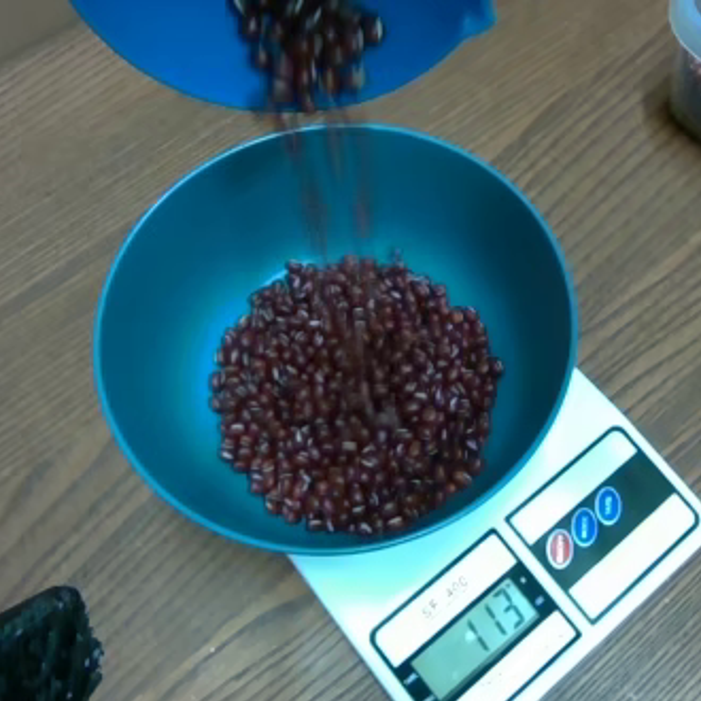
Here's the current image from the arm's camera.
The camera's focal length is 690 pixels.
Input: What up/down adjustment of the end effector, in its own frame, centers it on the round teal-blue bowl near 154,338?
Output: down: 2.9 cm
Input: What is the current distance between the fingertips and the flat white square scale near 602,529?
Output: approx. 21.2 cm
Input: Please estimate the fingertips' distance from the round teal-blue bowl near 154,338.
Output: approx. 20.6 cm
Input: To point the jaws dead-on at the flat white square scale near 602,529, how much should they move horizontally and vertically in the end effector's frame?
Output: right: 7.3 cm; down: 11.2 cm
